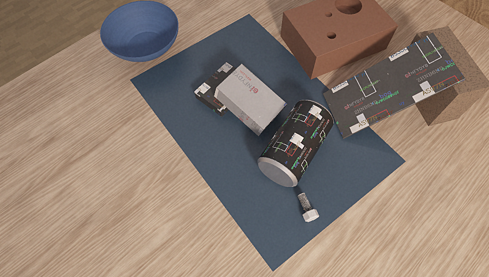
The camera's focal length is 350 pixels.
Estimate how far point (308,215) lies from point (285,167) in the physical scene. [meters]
Roughly 0.078 m
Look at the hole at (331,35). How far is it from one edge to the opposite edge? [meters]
Roughly 0.016 m
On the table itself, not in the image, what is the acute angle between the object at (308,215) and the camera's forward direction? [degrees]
Roughly 20 deg
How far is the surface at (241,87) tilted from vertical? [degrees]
Roughly 75 deg
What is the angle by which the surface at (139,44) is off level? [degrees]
Roughly 0 deg
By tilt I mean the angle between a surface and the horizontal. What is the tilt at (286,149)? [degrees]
Roughly 4 deg
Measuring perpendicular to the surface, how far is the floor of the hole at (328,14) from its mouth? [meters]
Roughly 0.005 m
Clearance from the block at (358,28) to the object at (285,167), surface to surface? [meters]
Roughly 0.080 m
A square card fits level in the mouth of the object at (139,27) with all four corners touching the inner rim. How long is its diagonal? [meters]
Roughly 0.133 m
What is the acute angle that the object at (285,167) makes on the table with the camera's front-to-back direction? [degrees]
Roughly 34 deg
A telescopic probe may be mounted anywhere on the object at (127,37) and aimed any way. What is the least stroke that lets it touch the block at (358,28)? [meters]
Roughly 0.185 m
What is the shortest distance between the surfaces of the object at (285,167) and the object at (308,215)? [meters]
Roughly 0.014 m
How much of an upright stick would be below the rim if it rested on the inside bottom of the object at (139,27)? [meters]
Roughly 0.044 m
